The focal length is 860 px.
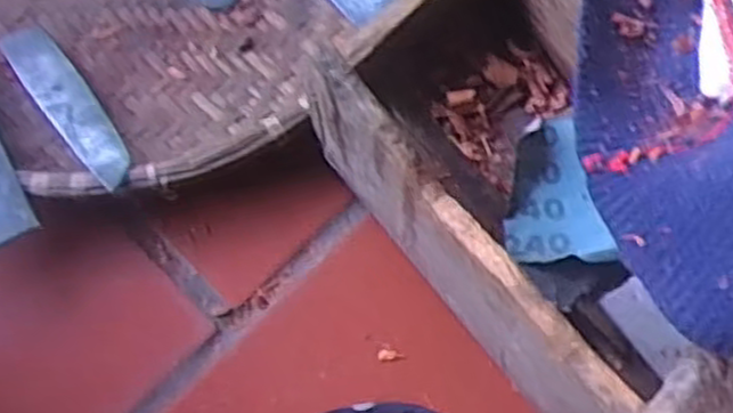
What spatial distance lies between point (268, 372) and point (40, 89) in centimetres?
16.4

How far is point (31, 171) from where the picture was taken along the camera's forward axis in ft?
1.230

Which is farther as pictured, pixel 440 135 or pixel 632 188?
pixel 440 135

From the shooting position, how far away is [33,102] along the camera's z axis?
0.388 m

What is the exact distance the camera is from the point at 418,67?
0.351 m

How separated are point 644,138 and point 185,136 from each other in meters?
0.215

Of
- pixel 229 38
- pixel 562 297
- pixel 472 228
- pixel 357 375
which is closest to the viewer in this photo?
pixel 472 228

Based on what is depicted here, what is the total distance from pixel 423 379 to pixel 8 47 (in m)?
0.246

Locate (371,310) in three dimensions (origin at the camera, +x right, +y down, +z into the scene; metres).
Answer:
(0.002, 0.045, 0.376)

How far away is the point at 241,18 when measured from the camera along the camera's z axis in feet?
1.352

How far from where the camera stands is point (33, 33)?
1.350 ft

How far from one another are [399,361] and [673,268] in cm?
17.5

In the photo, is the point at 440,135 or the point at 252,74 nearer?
the point at 440,135

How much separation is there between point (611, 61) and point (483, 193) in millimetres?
79

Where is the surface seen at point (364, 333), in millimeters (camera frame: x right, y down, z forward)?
(-1, 55, 374)

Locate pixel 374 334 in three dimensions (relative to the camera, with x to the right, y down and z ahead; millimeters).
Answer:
(3, 55, 373)

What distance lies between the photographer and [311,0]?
0.409m

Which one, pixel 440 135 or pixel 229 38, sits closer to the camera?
pixel 440 135

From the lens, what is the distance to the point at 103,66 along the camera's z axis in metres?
0.405

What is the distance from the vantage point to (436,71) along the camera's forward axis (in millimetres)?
352

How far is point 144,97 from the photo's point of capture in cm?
40.1

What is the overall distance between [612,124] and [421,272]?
13.7cm

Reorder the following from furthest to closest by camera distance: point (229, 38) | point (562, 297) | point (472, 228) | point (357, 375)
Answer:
point (229, 38) → point (357, 375) → point (562, 297) → point (472, 228)
